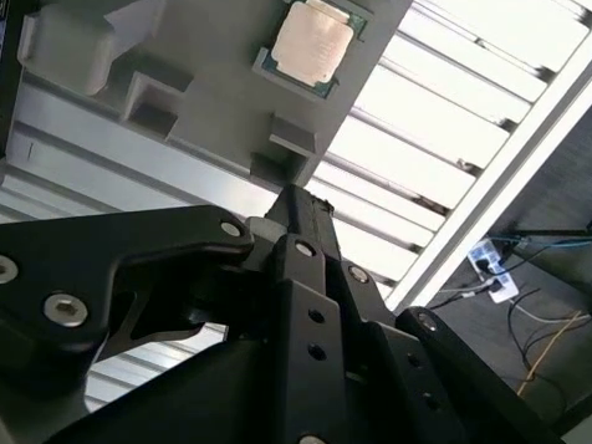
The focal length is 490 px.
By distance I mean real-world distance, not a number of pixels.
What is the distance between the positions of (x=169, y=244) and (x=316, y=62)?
0.252 m

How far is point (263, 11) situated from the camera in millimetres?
319

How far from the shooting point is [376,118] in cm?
36.3

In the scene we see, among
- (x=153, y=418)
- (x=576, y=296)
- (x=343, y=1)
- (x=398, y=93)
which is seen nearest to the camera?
(x=153, y=418)

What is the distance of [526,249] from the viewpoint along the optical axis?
134.5 cm

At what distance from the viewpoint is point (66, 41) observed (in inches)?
7.64

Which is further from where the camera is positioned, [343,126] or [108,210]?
[108,210]

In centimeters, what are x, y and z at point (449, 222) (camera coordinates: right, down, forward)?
(12.4, 0.0, 40.6)

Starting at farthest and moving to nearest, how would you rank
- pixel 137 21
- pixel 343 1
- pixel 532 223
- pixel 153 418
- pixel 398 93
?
pixel 532 223 → pixel 398 93 → pixel 343 1 → pixel 137 21 → pixel 153 418

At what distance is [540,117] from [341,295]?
30.9 cm

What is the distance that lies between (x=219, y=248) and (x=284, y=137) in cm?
23.1

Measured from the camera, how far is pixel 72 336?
66 millimetres

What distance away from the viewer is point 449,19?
33.0 centimetres

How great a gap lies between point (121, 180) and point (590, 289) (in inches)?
58.84

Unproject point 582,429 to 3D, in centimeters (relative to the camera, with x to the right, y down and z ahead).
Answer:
(98.9, 71.8, 172.1)

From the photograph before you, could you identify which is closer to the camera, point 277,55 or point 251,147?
point 277,55

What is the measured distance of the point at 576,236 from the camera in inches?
50.82

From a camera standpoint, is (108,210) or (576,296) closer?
(108,210)

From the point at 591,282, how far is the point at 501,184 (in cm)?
129.1

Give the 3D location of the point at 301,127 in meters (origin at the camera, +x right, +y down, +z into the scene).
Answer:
(0.004, -0.068, 0.357)

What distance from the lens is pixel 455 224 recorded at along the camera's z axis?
40.7cm

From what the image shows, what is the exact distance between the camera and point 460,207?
1.310 feet

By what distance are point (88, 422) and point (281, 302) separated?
0.041 meters
